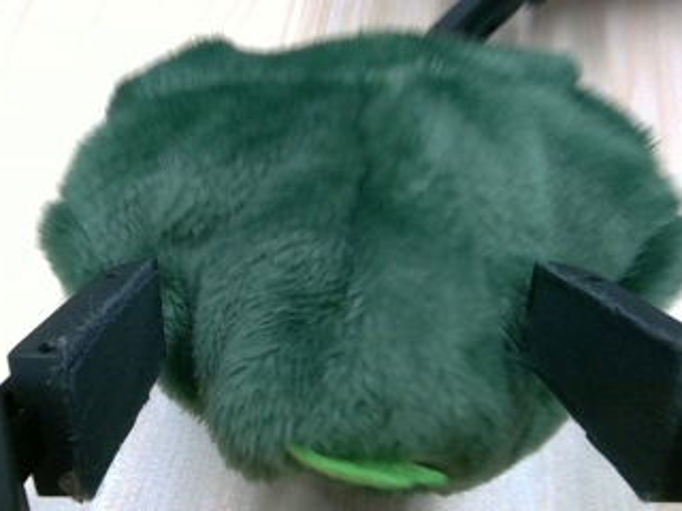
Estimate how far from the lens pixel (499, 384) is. Pixel (499, 384) sits about 8.4 centimetres away.
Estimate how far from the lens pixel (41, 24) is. Pixel (41, 24) sits about 22.3 centimetres away.
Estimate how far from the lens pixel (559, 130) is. Pixel (559, 130) sits about 10.1 centimetres away.
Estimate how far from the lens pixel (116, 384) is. Pixel (116, 384) sits about 7.1 centimetres away.
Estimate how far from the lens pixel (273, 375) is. Pixel (273, 375) sits about 7.5 centimetres away.
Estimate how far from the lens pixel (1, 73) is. Pixel (1, 73) sits about 20.5 centimetres away.
